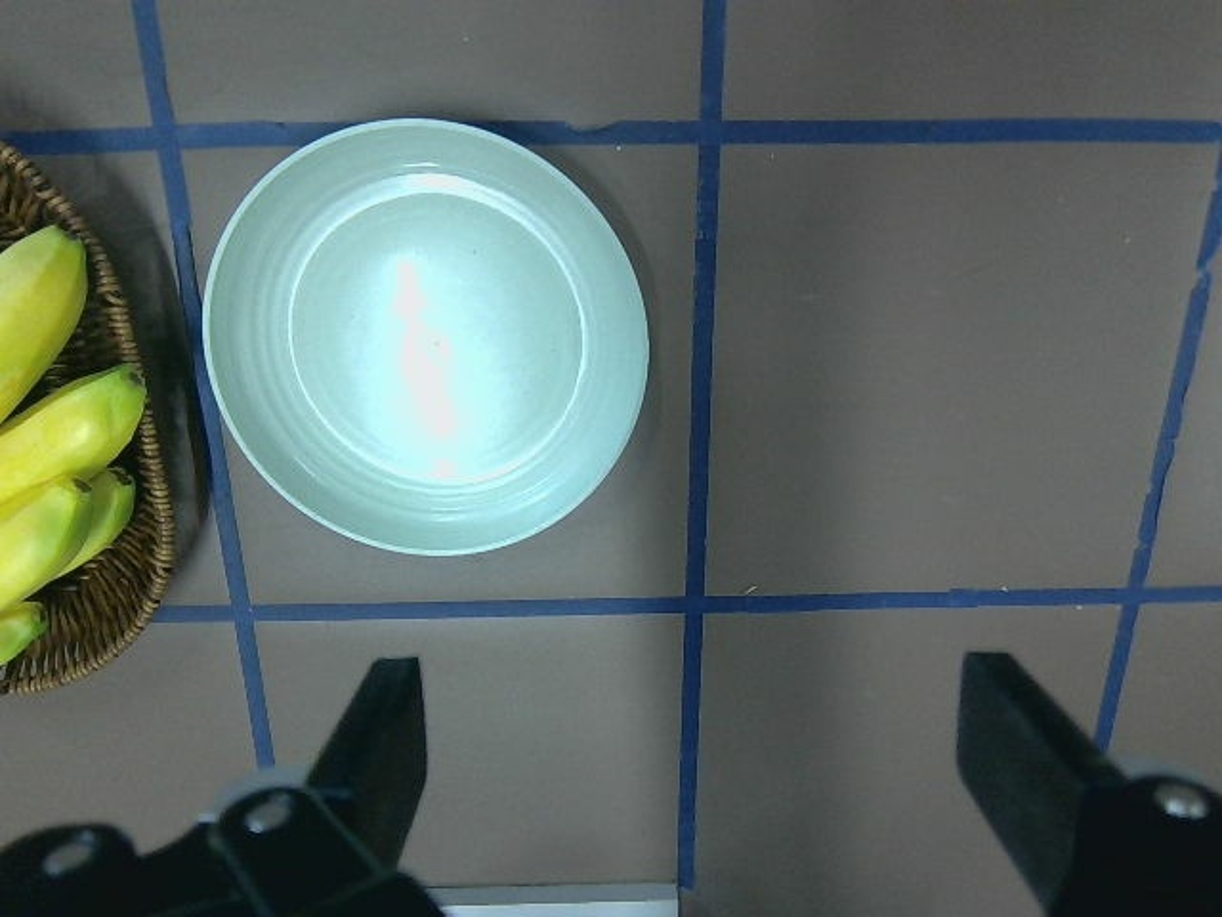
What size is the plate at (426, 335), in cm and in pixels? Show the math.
True size ≈ 19.6 cm
Opposite edges: (224, 236), (627, 438)
Apparent size = √((627 - 224)² + (438 - 236)²) = 451 px
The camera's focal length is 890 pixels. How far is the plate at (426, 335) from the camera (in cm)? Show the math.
Distance from the camera = focal length × true size / apparent size = 890 × 19.6 / 451 = 38.7 cm
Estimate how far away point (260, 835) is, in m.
0.095
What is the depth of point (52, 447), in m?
0.366
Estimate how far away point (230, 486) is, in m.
0.445
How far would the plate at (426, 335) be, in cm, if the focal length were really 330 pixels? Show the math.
Distance from the camera = focal length × true size / apparent size = 330 × 19.6 / 451 = 14.3 cm
